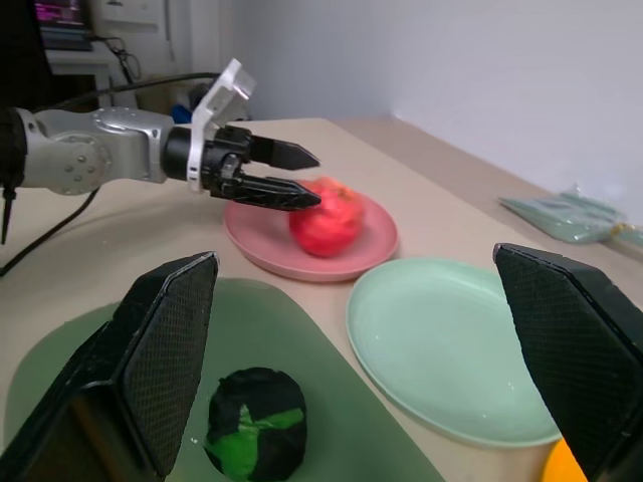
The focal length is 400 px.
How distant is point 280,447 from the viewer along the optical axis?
20.3 centimetres

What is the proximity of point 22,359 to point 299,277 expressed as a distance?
0.22m

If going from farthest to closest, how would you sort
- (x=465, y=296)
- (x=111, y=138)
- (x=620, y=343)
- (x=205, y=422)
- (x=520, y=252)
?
1. (x=465, y=296)
2. (x=111, y=138)
3. (x=205, y=422)
4. (x=520, y=252)
5. (x=620, y=343)

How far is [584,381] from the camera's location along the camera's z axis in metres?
0.07

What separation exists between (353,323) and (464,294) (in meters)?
0.13

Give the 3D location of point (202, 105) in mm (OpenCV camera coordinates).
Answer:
(-99, -116, 345)

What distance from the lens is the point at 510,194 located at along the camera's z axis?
634mm

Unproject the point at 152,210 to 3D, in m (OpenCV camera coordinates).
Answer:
(-0.182, -0.032, 0.441)

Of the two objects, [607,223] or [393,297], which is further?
[607,223]

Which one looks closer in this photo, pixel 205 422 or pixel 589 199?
pixel 205 422

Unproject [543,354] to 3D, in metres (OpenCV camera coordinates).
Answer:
(0.046, 0.023, 0.080)

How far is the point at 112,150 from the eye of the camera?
0.32 meters

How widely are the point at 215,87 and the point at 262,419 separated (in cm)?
26.6

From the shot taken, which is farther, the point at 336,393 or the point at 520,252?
the point at 336,393

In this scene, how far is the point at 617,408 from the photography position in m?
0.06

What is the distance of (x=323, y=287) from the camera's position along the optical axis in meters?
0.38

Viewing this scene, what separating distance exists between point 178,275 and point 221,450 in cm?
16.0

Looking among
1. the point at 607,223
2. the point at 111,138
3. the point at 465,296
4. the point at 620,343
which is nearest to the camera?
the point at 620,343

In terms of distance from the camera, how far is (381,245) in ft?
1.42

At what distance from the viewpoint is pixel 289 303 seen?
0.35m

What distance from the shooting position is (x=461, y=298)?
381mm

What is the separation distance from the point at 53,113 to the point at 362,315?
296 mm

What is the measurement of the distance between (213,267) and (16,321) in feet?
0.93
